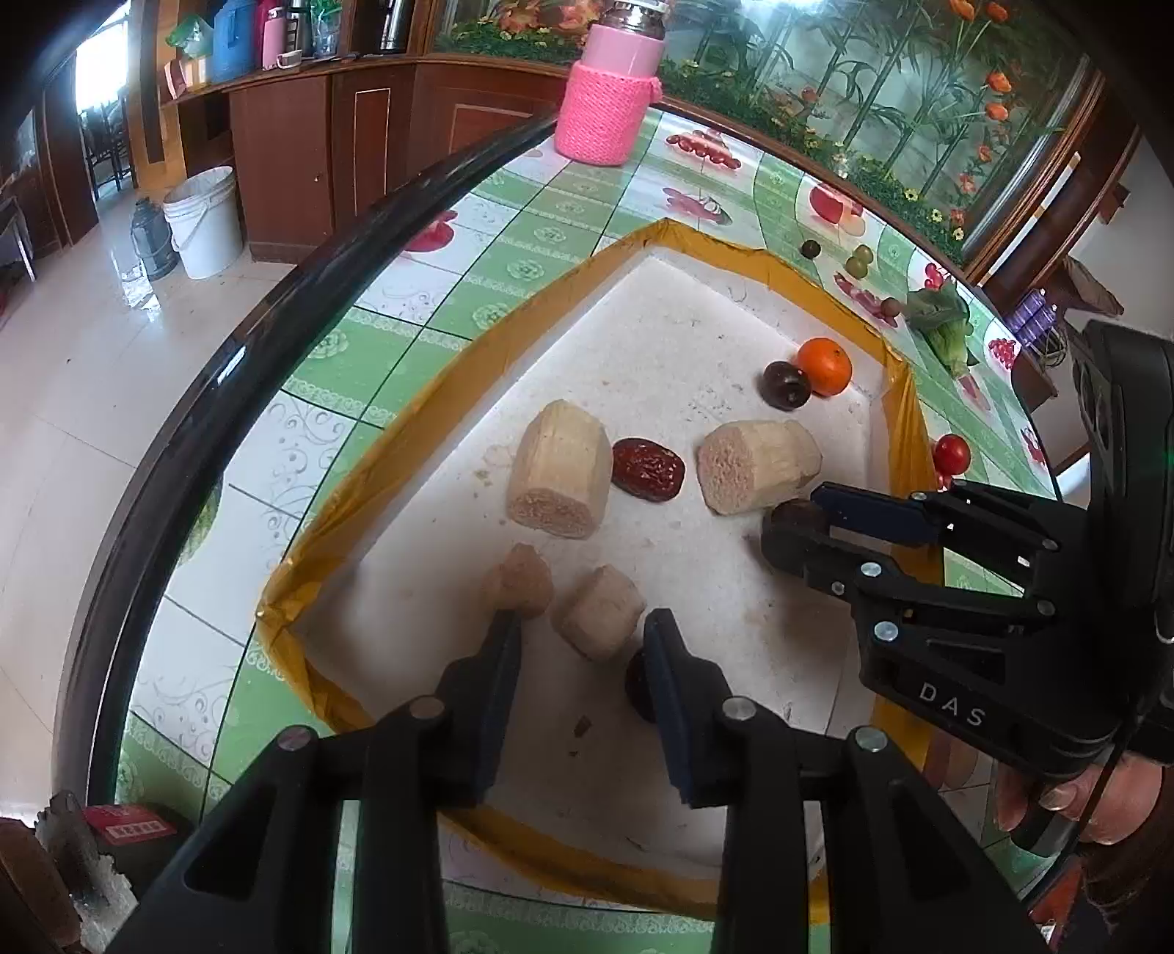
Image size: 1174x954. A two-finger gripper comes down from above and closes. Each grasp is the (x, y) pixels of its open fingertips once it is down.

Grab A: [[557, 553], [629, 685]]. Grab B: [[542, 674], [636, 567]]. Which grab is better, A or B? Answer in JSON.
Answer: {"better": "B", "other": "blocked"}

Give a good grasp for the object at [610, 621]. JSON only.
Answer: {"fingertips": [[534, 612], [655, 626]]}

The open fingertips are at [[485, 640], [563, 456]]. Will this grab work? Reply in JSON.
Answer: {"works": false, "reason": "finger_hits_object"}

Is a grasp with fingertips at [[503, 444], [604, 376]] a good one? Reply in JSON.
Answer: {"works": false, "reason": "slips"}

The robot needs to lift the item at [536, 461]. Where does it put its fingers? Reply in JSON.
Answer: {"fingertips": [[482, 461], [633, 506]]}

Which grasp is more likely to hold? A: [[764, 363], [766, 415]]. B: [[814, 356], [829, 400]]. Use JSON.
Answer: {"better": "A", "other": "misses"}

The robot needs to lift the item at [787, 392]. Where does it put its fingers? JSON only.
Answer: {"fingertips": [[741, 355], [817, 432]]}

